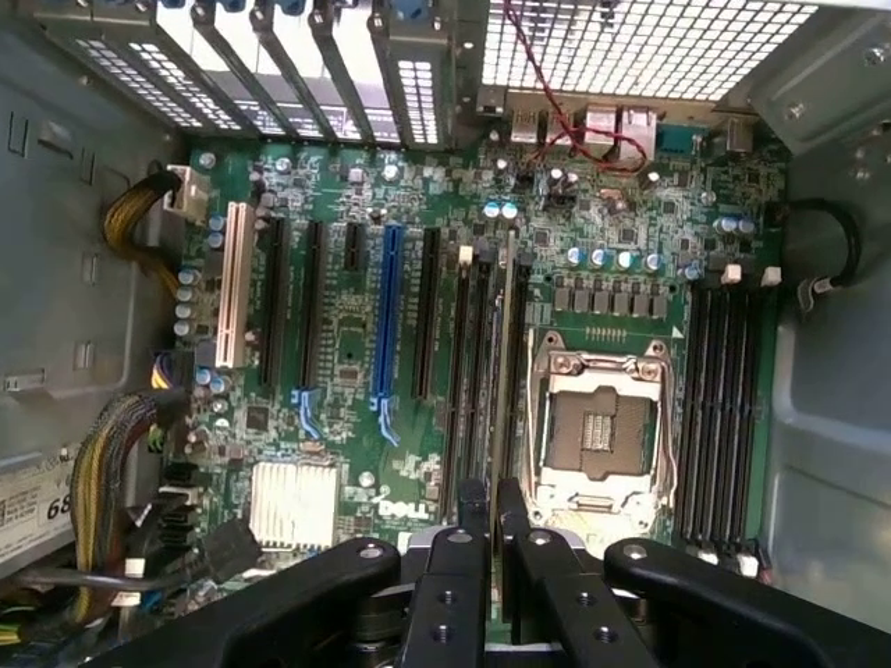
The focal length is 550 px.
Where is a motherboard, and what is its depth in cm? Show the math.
Position in the image: (404, 326)
Edges: (184, 358), (771, 338)
Span in the image = √((771 - 184)² + (358 - 338)²) = 587 px
Physical span ≈ 31.1 cm
Depth = focal length × physical span / span in the image = 550 × 31.1 / 587 = 29.1 cm
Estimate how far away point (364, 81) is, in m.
0.220
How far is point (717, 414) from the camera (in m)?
0.288
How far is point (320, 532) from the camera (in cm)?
28.5
